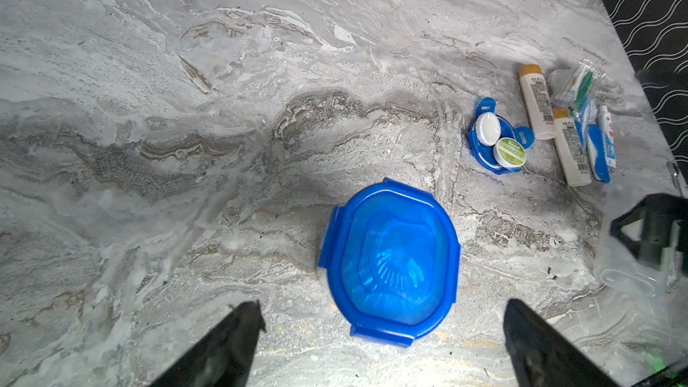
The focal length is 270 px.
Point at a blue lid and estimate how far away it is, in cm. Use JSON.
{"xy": [391, 257], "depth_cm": 15.9}
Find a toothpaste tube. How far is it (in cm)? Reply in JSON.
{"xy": [607, 139], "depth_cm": 48.1}
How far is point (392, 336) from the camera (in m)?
0.149
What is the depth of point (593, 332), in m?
0.360
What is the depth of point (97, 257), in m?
0.228
